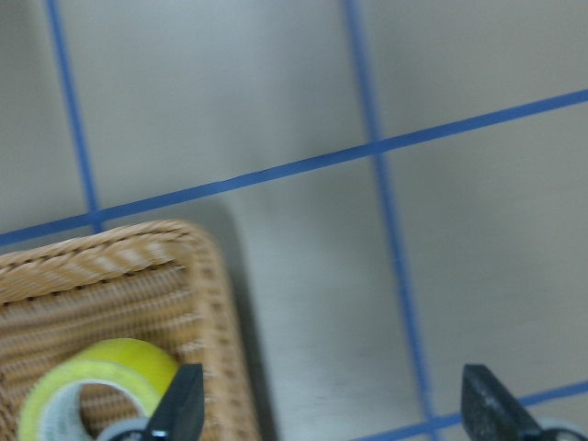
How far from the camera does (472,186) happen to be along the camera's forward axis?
0.362 meters

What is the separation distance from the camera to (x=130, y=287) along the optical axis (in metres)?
0.353

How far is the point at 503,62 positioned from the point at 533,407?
29.5 centimetres

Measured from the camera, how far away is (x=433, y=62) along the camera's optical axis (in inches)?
14.14

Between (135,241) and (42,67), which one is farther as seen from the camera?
(42,67)

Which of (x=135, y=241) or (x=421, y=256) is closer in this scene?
(x=135, y=241)

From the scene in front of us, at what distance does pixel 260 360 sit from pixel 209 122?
0.208 meters

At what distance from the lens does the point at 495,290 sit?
14.32 inches

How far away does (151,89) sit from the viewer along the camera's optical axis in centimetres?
36.1

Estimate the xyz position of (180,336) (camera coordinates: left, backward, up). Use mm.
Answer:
(96, -353, -95)

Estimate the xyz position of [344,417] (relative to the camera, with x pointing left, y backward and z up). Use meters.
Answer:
(-0.042, -0.367, -0.168)

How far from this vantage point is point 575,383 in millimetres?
365

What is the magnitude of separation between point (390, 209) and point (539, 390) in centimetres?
20.2

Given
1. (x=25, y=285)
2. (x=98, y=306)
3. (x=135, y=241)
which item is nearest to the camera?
(x=135, y=241)

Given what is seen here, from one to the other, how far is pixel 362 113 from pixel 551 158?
165 mm

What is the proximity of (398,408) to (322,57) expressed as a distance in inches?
12.07

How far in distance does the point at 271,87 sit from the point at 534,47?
8.83 inches

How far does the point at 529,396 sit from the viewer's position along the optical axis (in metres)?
0.365

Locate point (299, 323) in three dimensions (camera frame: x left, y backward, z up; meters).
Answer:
(-0.003, -0.365, -0.087)

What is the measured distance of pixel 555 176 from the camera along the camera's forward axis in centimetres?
36.1

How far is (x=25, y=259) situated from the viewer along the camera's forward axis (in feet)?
0.978

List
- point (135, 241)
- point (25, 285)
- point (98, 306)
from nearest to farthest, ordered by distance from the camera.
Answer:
point (135, 241), point (25, 285), point (98, 306)

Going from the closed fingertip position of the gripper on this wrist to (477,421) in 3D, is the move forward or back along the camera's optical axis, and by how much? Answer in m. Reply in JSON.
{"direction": "back", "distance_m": 0.027}

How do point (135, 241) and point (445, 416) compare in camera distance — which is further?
point (445, 416)

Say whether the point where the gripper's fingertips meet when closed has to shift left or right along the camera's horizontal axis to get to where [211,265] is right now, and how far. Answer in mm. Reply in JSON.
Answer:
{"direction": "left", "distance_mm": 71}

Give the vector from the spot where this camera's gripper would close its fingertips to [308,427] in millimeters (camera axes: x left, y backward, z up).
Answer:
(2, -207, -120)

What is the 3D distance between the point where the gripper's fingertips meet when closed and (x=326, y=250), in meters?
0.207
